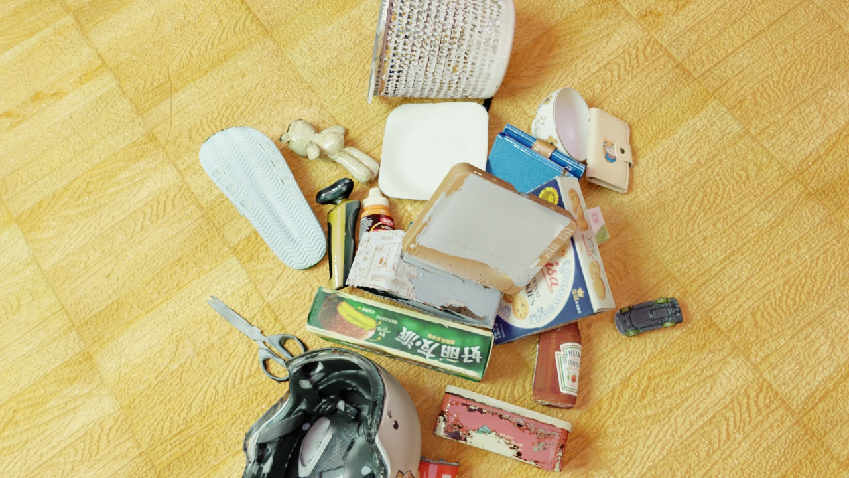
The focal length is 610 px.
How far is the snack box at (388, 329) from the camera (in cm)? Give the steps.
Endpoints: (310, 309), (490, 357)
Actual span ≈ 25.2 cm
Span in pixels = √((490 − 310)² + (357 − 309)²) = 186 px
Depth = focal length × actual span / span in pixels = 610 × 25.2 / 186 = 82.6 cm
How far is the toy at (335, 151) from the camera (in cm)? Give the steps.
Endpoints: (288, 127), (379, 167)
Actual span ≈ 15.4 cm
Span in pixels = √((379 − 288)² + (167 − 127)²) = 99 px
Depth = focal length × actual span / span in pixels = 610 × 15.4 / 99 = 94.9 cm
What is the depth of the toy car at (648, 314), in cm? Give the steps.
Endpoints: (615, 324), (680, 308)
Actual span ≈ 9.4 cm
Span in pixels = √((680 − 615)² + (324 − 308)²) = 67 px
Depth = focal length × actual span / span in pixels = 610 × 9.4 / 67 = 85.6 cm
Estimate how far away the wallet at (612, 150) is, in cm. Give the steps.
Endpoints: (612, 115), (607, 188)
Actual span ≈ 11.0 cm
Span in pixels = √((612 − 607)² + (188 − 115)²) = 73 px
Depth = focal length × actual span / span in pixels = 610 × 11.0 / 73 = 91.9 cm
